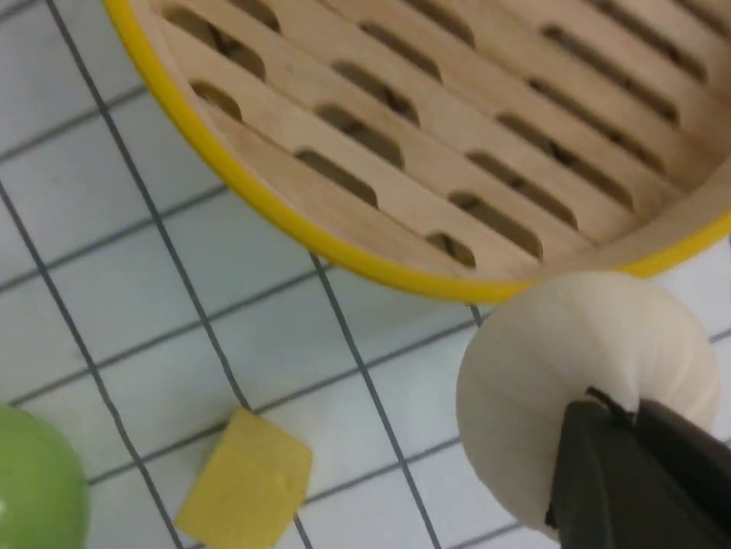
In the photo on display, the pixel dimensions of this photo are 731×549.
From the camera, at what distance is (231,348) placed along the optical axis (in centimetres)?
26.6

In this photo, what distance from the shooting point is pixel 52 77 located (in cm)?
24.8

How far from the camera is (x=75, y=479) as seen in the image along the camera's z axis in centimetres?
22.8

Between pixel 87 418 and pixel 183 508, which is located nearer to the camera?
pixel 183 508

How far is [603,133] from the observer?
9.23 inches

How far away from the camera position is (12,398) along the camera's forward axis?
266 millimetres

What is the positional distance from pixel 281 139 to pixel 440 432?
0.131 m

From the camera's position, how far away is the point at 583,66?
0.227m

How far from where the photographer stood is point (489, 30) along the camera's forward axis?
22.7 cm

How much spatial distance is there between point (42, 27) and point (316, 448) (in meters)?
0.186

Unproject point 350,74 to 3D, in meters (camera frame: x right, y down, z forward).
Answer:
(-0.005, -0.067, 0.232)

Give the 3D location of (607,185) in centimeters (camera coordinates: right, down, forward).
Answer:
(8.1, -3.0, 23.6)

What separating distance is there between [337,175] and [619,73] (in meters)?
0.099

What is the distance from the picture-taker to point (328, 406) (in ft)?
0.886

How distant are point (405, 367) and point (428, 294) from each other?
8.6 cm

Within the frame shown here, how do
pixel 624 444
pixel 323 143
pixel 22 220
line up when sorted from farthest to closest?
1. pixel 22 220
2. pixel 323 143
3. pixel 624 444

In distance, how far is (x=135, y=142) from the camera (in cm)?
25.3

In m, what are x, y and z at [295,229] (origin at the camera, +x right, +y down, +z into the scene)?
(-0.019, -0.012, 0.187)

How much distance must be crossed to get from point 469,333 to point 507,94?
0.299 feet

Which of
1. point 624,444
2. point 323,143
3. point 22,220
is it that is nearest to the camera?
point 624,444

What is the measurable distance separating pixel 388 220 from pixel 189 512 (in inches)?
4.74

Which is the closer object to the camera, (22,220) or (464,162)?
(464,162)

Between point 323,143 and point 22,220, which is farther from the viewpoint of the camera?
point 22,220
